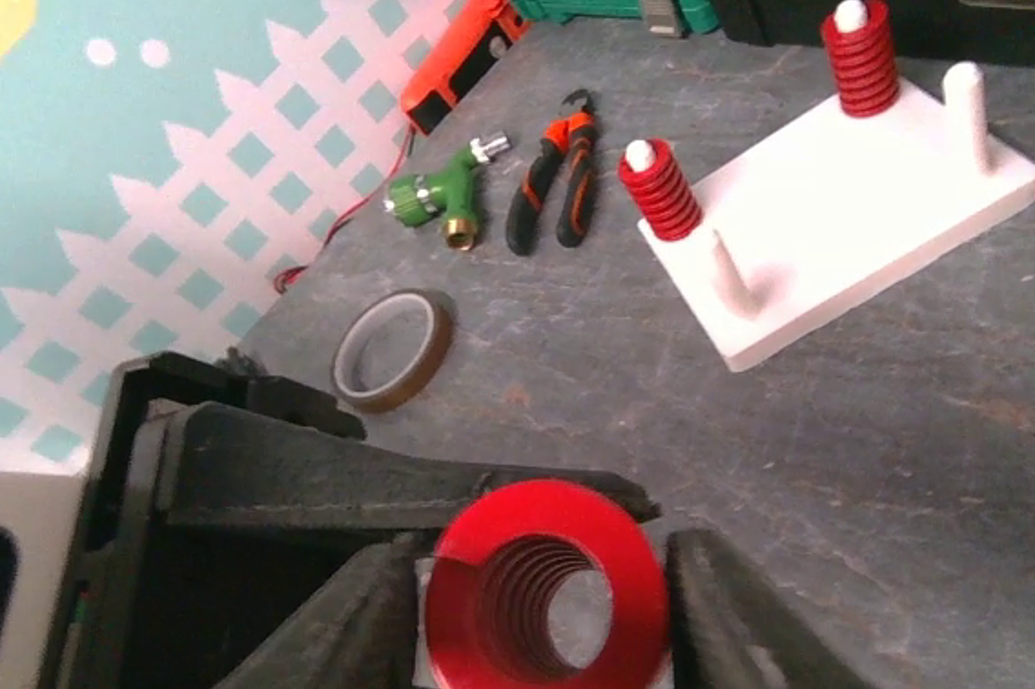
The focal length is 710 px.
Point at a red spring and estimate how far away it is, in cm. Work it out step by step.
Location: (862, 62)
Endpoints: (832, 63), (893, 53)
Size in pixels = sqrt((893 - 832)^2 + (63 - 53)^2) = 62 px
Real size ≈ 2.8 cm
Depth = focal length * real size / size in pixels = 710 * 2.8 / 62 = 32.1 cm
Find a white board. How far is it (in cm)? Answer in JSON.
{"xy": [839, 205], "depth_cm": 34.6}
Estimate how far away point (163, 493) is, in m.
0.126
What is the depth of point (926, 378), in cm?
29.2
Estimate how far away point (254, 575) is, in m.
0.136
